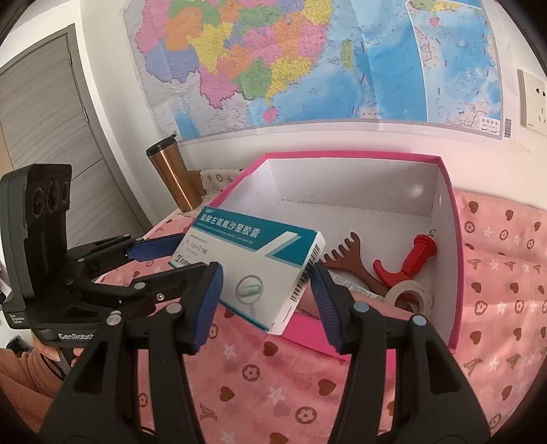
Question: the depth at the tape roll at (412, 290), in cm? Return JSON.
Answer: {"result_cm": 16.9}

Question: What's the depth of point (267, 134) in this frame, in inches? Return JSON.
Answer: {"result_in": 15.8}

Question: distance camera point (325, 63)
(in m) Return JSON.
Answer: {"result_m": 0.244}

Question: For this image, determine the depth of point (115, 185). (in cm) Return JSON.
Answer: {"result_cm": 115.4}

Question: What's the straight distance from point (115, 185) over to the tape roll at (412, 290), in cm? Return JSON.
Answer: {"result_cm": 155.0}

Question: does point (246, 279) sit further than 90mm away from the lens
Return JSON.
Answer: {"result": true}

